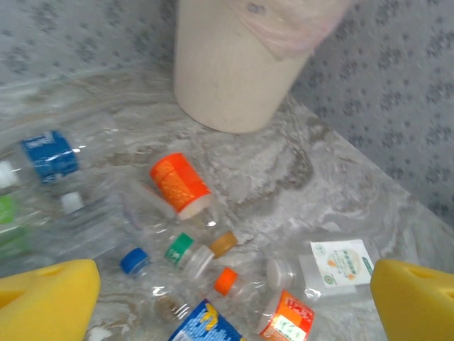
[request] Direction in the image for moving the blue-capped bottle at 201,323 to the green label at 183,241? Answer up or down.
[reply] up
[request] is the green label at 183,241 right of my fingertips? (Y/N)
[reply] N
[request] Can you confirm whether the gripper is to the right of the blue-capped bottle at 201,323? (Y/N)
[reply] Y
